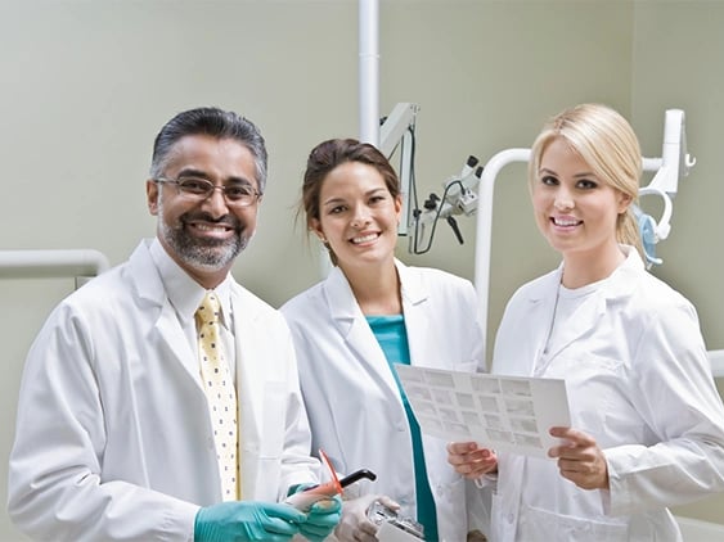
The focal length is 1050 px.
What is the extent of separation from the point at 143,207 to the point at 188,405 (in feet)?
4.60

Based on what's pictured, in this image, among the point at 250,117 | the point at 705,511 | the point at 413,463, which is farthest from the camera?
the point at 705,511

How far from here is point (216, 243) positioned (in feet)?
5.33

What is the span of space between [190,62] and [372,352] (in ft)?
4.48

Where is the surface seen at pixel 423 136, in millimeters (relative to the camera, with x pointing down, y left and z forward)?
(-451, -207, 3512)

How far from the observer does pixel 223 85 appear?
3.06 meters

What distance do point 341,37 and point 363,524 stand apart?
74.4 inches

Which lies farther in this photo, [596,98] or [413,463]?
[596,98]

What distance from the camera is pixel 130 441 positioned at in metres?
1.55

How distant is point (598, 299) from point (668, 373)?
191 millimetres

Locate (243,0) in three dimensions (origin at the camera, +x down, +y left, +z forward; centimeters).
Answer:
(-80, 35, 309)

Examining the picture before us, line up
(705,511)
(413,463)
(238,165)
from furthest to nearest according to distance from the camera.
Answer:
(705,511) > (413,463) > (238,165)

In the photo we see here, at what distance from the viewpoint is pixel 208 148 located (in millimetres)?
1629

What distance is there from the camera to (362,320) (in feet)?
6.59

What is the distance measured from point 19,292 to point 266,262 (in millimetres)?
733

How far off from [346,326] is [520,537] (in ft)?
1.68

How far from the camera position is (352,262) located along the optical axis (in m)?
1.99

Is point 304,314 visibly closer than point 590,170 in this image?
No

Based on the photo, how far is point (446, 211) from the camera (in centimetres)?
269

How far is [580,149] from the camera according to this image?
170 centimetres

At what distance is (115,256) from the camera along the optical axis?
289cm

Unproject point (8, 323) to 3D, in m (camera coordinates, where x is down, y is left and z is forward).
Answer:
(0.13, 0.92, 2.73)

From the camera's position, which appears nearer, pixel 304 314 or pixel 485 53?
pixel 304 314
